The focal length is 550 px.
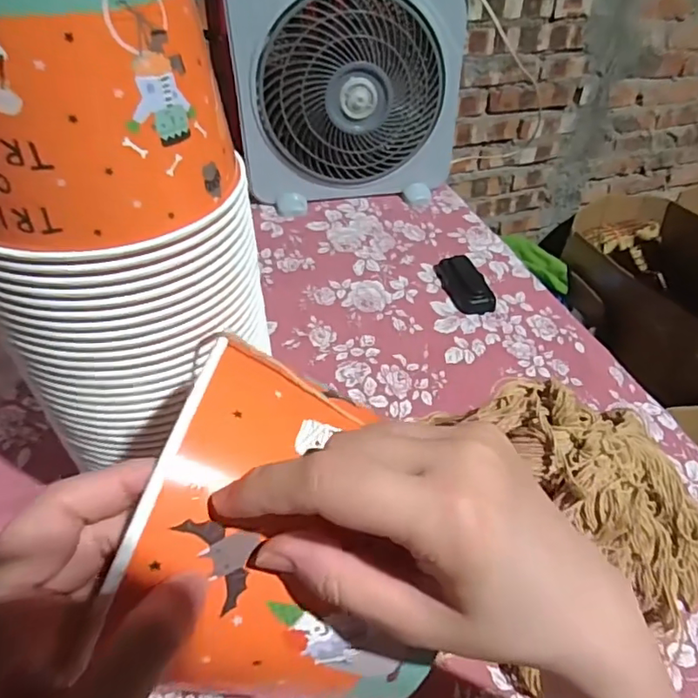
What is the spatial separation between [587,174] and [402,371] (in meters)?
1.05

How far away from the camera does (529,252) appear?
1.28 m

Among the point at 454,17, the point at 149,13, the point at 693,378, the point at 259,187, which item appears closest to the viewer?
the point at 149,13

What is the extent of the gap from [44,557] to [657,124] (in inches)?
62.85

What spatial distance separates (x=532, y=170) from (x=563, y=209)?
16.9 centimetres

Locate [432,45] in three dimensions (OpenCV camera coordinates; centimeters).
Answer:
(11.9, -43.2, 76.4)

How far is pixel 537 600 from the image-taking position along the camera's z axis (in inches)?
7.49

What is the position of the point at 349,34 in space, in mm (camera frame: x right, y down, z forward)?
(3, -416, 723)

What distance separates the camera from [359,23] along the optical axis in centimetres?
72.2

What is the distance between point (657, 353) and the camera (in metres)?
1.16

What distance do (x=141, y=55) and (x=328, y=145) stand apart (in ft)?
1.88

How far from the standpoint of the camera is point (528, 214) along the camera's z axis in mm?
1379

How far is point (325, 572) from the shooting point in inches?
7.92

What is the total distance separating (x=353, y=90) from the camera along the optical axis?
761mm

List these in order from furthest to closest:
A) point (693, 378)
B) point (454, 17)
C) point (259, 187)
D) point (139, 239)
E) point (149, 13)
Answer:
point (693, 378) > point (259, 187) > point (454, 17) > point (139, 239) > point (149, 13)

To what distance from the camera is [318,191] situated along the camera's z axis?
2.894 feet

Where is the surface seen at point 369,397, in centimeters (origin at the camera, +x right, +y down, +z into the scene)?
(2.5, 5.1, 60.5)

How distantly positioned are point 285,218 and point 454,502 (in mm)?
736

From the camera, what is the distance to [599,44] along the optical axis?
1.14 m

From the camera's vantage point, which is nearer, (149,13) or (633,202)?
(149,13)

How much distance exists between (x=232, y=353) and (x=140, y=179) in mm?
107

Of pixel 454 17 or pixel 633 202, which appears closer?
pixel 454 17
